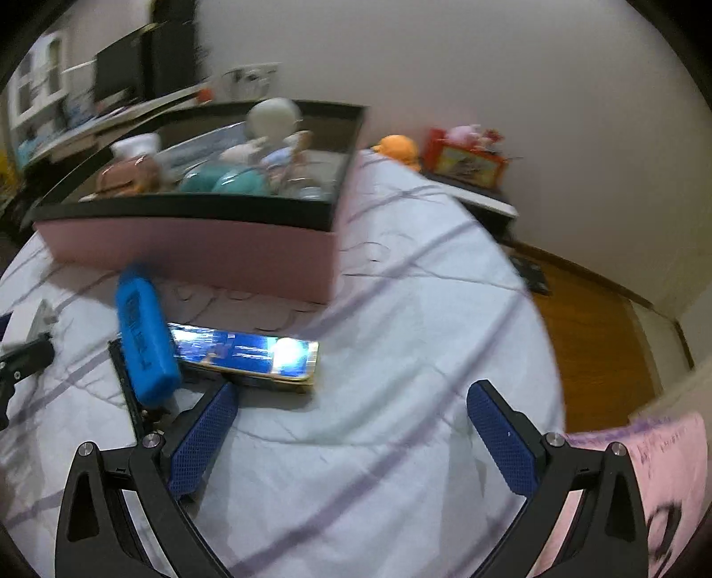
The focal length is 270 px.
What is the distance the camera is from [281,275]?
4.90 inches

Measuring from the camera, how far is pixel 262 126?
7.53 inches

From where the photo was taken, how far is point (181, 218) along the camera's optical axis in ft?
0.337

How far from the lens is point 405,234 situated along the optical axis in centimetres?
18.4

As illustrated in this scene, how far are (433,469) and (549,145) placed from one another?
153.6 centimetres

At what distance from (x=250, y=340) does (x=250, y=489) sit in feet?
0.201

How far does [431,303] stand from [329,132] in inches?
9.13

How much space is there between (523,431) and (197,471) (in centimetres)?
10.4

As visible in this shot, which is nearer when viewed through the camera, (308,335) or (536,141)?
(308,335)

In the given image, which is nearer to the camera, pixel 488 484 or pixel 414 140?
pixel 488 484

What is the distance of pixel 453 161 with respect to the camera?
3.113ft

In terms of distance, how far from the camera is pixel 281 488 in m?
0.083

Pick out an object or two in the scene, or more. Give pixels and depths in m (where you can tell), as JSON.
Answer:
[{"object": "blue case", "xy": [145, 343], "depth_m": 0.089}, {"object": "pink box", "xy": [200, 245], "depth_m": 0.113}, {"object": "shiny blue flat box", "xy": [245, 356], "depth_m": 0.104}, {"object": "wooden floor", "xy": [592, 325]}]

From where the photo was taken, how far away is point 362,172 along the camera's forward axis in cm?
24.2

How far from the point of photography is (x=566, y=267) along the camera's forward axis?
1441mm

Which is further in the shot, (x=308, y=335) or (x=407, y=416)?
(x=308, y=335)

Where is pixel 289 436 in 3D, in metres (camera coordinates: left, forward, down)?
(0.024, 0.096, 0.051)

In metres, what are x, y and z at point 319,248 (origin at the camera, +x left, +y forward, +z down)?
(0.013, 0.111, -0.023)
